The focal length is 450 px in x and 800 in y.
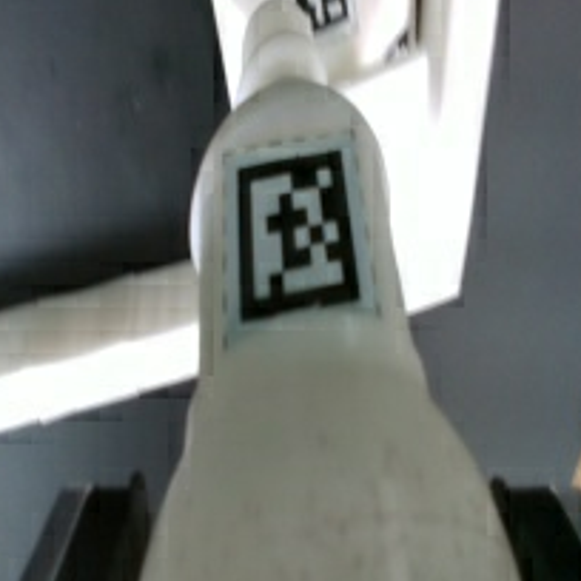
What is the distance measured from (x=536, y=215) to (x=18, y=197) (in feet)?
0.91

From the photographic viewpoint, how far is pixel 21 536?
305 mm

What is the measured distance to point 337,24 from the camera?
17.7 cm

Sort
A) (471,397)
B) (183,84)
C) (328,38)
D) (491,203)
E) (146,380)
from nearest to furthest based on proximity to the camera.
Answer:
1. (328,38)
2. (183,84)
3. (146,380)
4. (491,203)
5. (471,397)

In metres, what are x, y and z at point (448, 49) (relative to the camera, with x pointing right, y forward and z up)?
(0.064, 0.182, 0.055)

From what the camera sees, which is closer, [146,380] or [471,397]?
[146,380]

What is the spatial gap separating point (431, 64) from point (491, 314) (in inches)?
5.25

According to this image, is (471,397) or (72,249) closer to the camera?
(72,249)

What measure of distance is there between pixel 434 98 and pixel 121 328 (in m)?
0.16

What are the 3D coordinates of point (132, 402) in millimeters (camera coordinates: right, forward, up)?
(-96, 275, -39)

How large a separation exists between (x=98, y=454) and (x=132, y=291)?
0.09m

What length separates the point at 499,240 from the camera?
0.27 metres

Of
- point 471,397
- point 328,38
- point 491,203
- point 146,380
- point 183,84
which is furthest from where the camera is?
point 471,397

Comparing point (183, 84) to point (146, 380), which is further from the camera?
point (146, 380)

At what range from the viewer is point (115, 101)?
0.668 feet

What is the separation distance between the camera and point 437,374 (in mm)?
305

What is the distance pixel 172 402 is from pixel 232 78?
5.29 inches

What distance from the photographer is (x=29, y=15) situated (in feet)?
0.61

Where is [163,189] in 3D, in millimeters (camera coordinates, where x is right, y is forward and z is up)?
(-63, 224, 28)

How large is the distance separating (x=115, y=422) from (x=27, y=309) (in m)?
0.07

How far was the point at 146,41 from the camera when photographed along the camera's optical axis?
19.6 cm

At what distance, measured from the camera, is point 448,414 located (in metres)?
0.32

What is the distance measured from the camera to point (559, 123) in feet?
0.80
